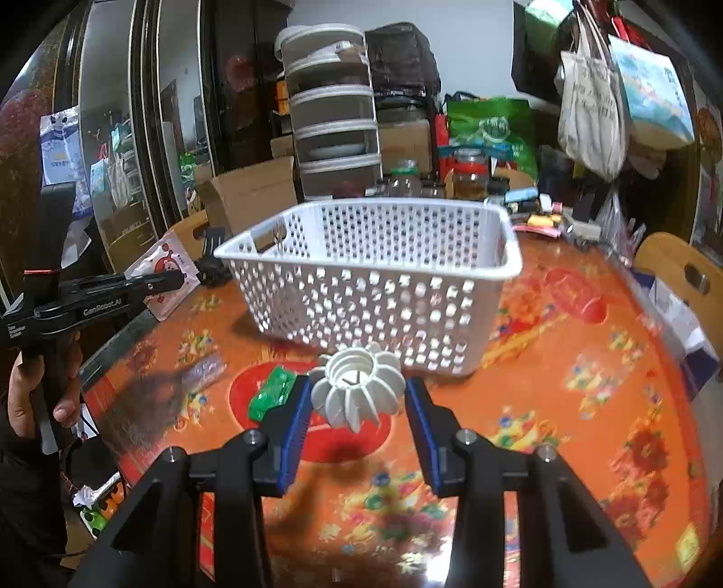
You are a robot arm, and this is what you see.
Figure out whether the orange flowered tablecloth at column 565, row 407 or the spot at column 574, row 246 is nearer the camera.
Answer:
the orange flowered tablecloth at column 565, row 407
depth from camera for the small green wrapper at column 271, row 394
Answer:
24.9 cm
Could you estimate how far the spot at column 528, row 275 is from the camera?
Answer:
40.1 cm
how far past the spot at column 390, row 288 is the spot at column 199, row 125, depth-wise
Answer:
107.1 cm
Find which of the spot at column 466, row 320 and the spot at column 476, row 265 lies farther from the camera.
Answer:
the spot at column 476, row 265
